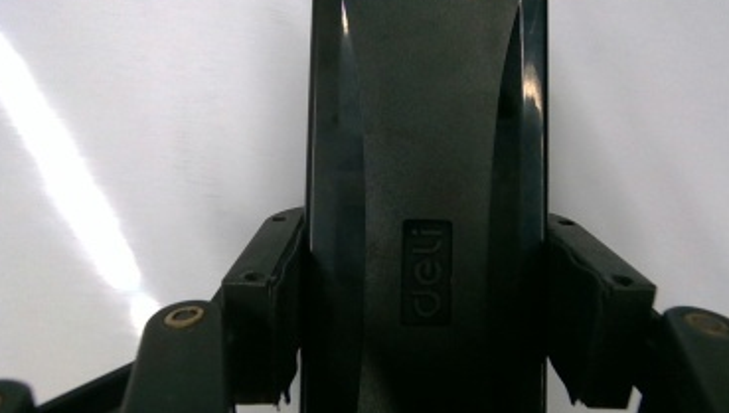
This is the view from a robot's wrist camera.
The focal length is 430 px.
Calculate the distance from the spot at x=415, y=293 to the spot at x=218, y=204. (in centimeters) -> The distance is about 6.2 centimeters.
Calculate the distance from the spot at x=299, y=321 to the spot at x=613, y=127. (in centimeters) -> The distance is about 11.4 centimeters.
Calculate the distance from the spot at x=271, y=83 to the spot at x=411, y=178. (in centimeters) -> The distance is about 5.8 centimeters.
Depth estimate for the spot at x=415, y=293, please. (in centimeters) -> Close to 7.5 centimeters.
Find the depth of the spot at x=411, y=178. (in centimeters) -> Its depth is about 7.6 centimeters.
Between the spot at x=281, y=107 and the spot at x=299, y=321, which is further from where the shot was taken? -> That's the spot at x=281, y=107.
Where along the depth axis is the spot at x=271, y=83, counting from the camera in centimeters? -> The depth is 11.5 centimeters.
